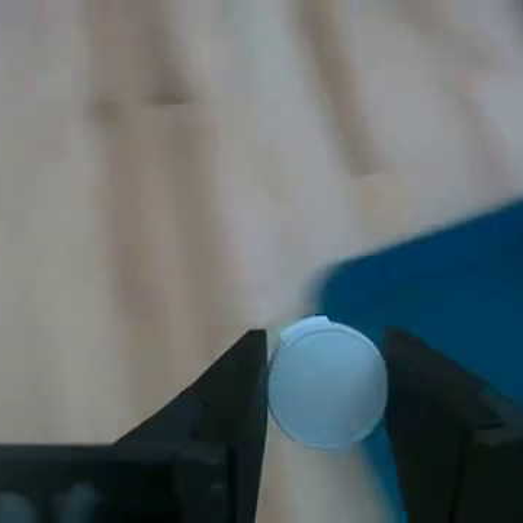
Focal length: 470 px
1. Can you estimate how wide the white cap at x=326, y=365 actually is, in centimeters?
2.4
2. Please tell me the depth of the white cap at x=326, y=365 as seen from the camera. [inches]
3.7
